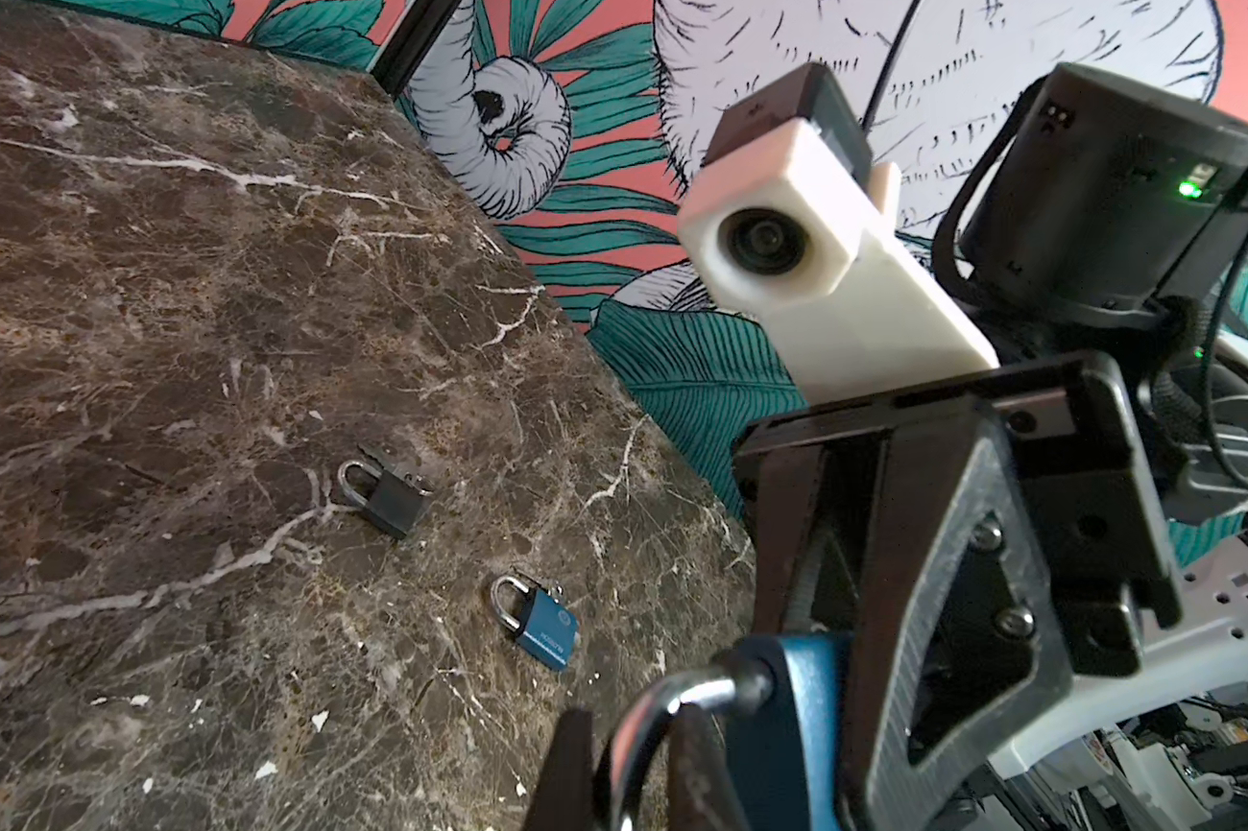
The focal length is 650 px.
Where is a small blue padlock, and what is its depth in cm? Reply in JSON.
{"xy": [540, 632], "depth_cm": 39.4}
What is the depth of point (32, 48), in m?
0.398
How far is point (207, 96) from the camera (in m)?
0.495
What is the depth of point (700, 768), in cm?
7.8
